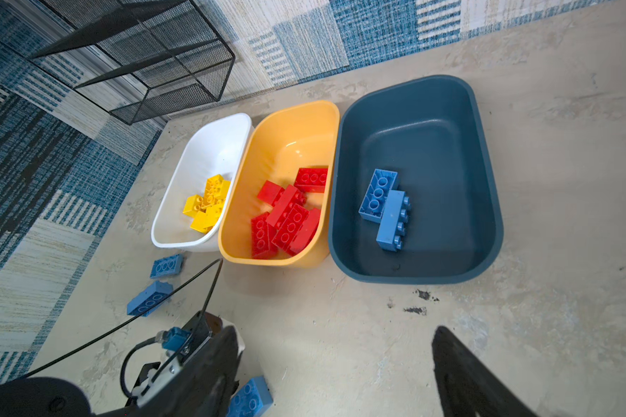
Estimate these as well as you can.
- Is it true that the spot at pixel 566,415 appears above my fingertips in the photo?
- No.
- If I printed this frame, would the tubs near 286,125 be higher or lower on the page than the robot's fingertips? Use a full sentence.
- In the frame, the tubs near 286,125 appears higher than the robot's fingertips.
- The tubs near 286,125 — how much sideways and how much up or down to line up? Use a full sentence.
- Along its own axes, the gripper should go toward the tubs near 286,125 by 0.088 m left and 0.026 m up.
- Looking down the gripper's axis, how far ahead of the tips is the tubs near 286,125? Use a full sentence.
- Along the tool axis, the tubs near 286,125 sit beyond the tool tip by 0.372 m.
